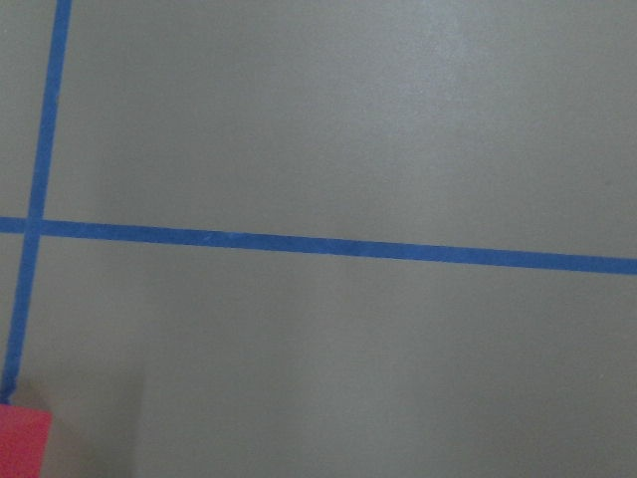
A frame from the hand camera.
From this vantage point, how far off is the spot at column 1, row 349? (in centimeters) about 28.0cm
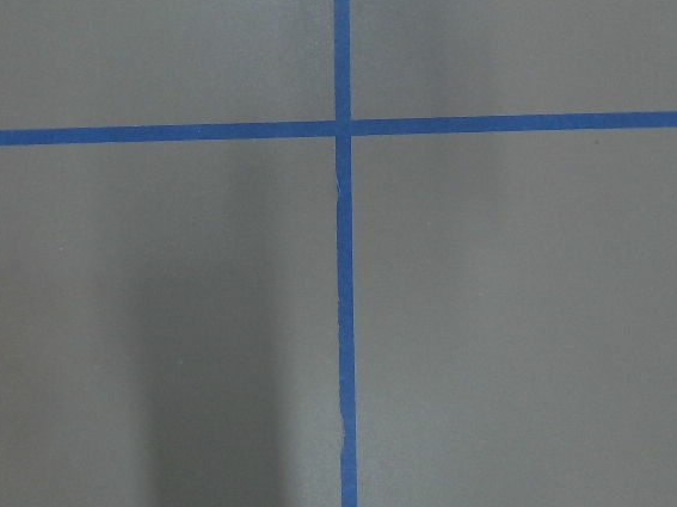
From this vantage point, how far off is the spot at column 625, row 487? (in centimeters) about 35.2cm
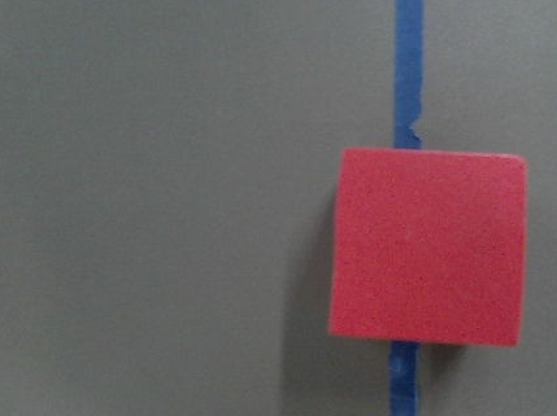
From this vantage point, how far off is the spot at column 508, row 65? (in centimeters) about 20.4cm
